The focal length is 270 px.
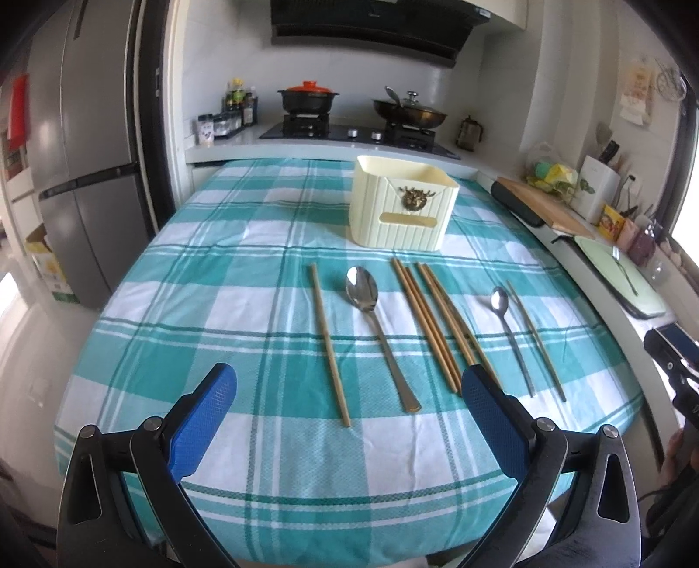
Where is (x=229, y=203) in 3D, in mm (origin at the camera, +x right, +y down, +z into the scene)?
(-254, -186, 524)

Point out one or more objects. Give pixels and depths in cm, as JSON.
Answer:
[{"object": "lone chopstick", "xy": [329, 346], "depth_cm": 28.3}, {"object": "cream holder", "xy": [402, 210], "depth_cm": 39.7}, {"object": "big spoon", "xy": [380, 337], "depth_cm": 30.0}, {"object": "checked cloth", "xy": [245, 280], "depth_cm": 35.1}]

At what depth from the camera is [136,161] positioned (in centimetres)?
62.9

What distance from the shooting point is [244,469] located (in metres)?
0.174

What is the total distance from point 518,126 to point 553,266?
2.439ft

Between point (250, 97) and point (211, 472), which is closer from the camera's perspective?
point (211, 472)

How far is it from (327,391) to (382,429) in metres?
0.063

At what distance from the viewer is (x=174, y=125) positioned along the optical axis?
0.595 m

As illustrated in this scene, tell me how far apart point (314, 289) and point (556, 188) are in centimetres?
100.8

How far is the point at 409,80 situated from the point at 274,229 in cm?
119.4

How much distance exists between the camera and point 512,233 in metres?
0.568

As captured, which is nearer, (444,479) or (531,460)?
(531,460)

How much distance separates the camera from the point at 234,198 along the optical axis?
546mm

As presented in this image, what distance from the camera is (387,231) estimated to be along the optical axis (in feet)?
1.383

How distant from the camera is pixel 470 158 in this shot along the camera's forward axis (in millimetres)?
985

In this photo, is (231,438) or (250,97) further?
(250,97)

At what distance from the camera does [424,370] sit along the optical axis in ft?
0.901

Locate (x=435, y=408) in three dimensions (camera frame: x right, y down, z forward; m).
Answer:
(0.088, 0.118, 0.239)
